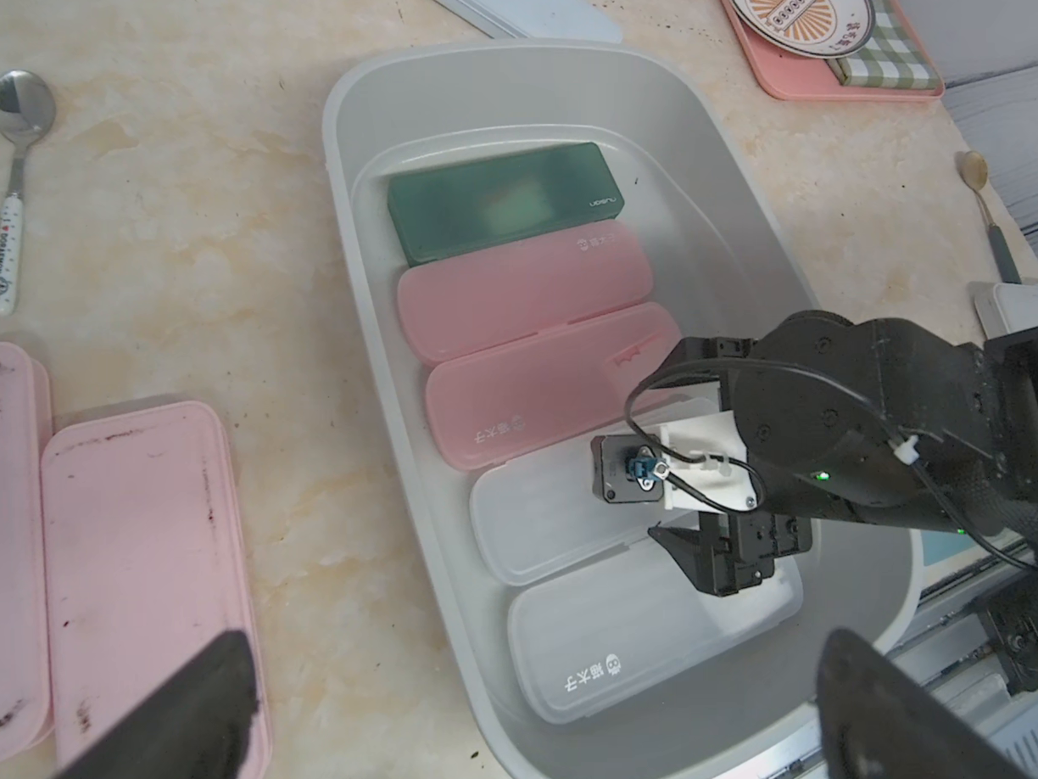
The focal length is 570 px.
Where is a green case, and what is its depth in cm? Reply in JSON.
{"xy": [505, 207], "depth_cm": 45.2}
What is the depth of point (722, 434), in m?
0.275
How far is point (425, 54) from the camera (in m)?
0.411
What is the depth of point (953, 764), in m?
0.065
